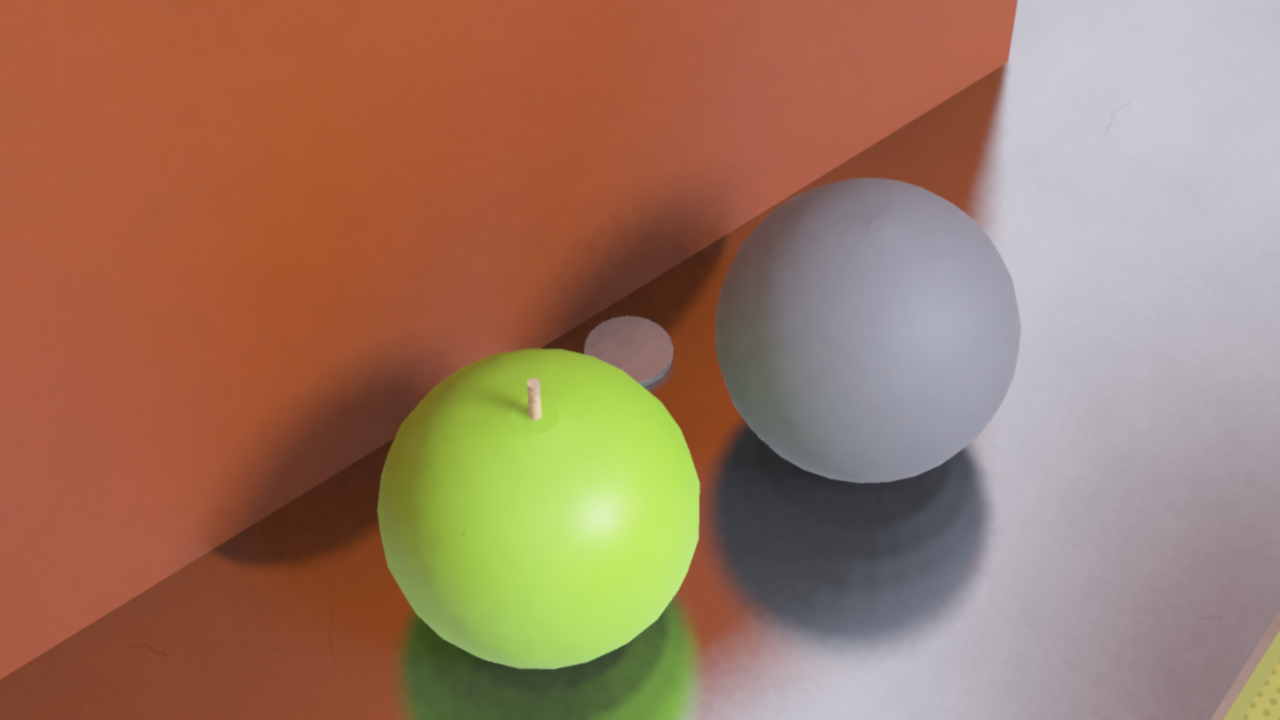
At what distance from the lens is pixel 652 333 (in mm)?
590

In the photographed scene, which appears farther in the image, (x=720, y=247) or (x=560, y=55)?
(x=720, y=247)

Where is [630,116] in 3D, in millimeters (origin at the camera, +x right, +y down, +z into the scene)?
(-2, -54, 556)

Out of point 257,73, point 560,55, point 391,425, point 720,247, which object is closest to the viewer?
point 257,73

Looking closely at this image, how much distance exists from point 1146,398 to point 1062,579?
5.7 centimetres

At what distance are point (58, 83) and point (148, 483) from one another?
0.374 ft

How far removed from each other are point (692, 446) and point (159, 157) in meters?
0.158

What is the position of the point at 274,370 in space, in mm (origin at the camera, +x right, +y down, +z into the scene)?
(-77, 2, 527)

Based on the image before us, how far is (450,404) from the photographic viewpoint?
19.89 inches

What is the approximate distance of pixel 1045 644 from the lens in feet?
1.762

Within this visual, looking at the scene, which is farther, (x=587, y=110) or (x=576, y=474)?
(x=587, y=110)

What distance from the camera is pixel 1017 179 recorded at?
626 millimetres

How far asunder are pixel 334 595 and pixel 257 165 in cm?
10.8

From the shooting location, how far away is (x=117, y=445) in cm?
50.8

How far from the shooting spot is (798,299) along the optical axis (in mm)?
521

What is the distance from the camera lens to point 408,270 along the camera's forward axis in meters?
0.537

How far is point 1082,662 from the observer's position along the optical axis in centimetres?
53.4
